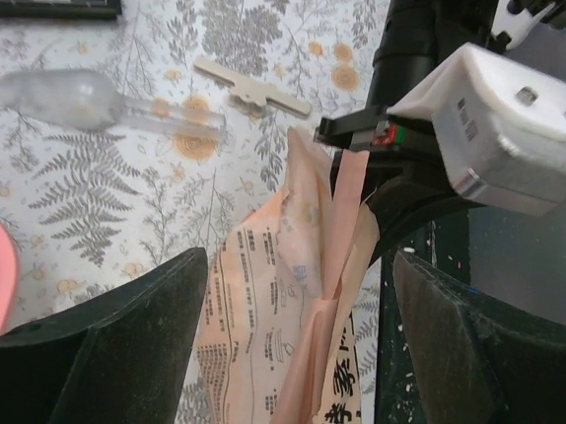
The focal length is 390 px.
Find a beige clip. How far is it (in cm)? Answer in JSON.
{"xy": [250, 95], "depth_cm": 45.4}
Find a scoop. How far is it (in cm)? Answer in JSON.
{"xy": [80, 100], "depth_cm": 38.2}
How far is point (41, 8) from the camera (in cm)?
40.8
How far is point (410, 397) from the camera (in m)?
0.42
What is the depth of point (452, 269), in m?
0.48
